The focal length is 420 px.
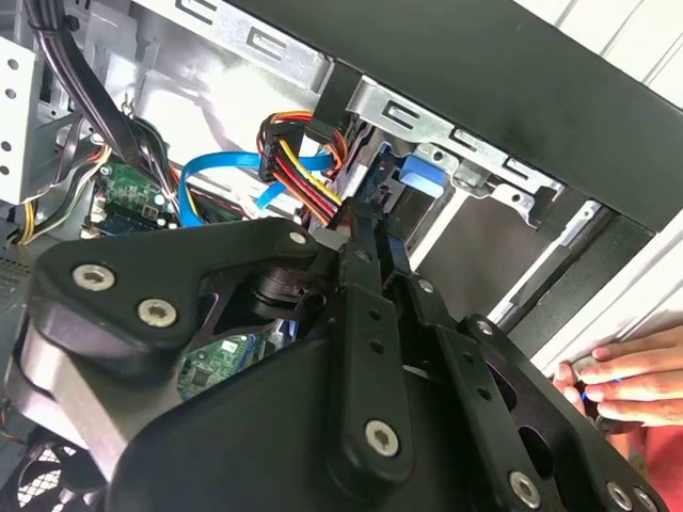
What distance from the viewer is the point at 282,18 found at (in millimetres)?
121

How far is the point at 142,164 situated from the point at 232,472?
0.225 meters

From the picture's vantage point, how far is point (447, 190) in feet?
0.558

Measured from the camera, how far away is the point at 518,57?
0.125 m

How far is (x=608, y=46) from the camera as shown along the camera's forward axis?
0.921 feet

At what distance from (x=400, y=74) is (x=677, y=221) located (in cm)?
34.0

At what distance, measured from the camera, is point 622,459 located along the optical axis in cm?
9.2

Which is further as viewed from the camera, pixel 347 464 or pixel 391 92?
pixel 391 92

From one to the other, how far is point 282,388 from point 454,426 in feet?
0.116

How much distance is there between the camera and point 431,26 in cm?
12.1

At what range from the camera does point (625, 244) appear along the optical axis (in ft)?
0.508

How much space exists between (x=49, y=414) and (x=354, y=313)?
61 mm

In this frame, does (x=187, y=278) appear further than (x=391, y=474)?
Yes

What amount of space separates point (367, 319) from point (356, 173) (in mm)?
92

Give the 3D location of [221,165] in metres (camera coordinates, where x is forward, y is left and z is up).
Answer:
(0.196, 0.055, 0.040)

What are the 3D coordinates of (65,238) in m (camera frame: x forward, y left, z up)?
(0.353, 0.231, 0.012)

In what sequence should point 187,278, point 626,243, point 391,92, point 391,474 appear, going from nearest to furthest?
point 391,474 → point 187,278 → point 391,92 → point 626,243

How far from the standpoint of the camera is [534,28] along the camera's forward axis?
0.121 metres

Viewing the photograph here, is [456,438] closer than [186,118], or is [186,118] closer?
[456,438]

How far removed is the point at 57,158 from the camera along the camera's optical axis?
242 mm

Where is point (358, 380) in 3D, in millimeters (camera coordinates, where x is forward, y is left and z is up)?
(74, -3, -22)

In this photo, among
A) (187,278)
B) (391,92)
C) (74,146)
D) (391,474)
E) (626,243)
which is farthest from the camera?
(74,146)

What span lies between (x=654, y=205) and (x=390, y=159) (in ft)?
0.312
